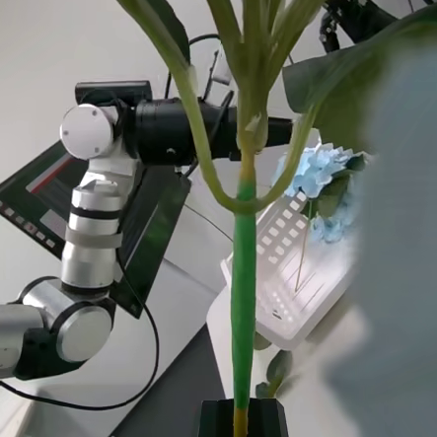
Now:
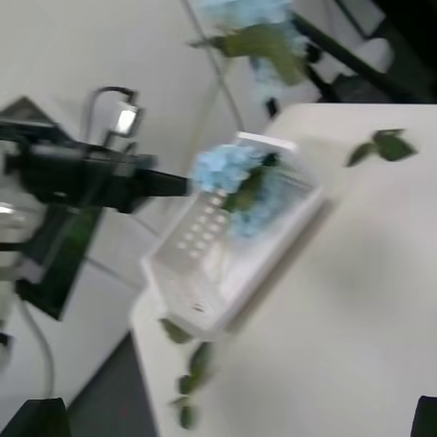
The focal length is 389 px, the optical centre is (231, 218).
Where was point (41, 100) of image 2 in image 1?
hidden
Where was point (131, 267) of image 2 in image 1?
[205, 270]
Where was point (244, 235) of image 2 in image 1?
[325, 241]
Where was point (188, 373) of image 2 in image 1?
[266, 381]
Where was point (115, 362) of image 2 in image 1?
[188, 361]
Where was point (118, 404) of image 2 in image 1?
[190, 403]
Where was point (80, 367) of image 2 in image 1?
[155, 363]
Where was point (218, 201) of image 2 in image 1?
[297, 206]
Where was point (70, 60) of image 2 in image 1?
[153, 70]
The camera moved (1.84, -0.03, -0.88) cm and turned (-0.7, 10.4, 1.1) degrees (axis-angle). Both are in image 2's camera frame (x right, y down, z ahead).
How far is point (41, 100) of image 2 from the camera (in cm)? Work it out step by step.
In image 1: hidden, so can't triangulate
Estimated depth ≈ 199.1 cm
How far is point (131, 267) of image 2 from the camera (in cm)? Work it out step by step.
In image 1: (205, 270)
Lens distortion: small
With the camera's turn undone = (205, 270) rotated by (0.7, -10.4, -1.1) degrees = (134, 268)
Parallax in x = 134 - 131 = 3 px, too small to triangulate
Estimated depth ≈ 251.5 cm
